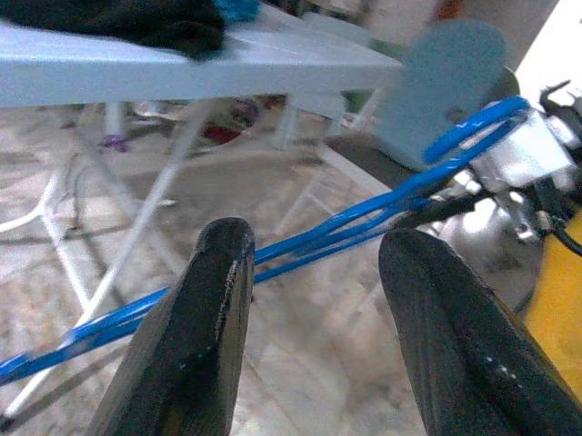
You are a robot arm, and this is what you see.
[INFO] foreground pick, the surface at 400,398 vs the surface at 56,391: the surface at 56,391
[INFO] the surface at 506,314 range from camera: 6.4 cm
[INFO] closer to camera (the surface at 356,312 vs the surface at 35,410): the surface at 35,410
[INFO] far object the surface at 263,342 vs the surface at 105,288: the surface at 263,342
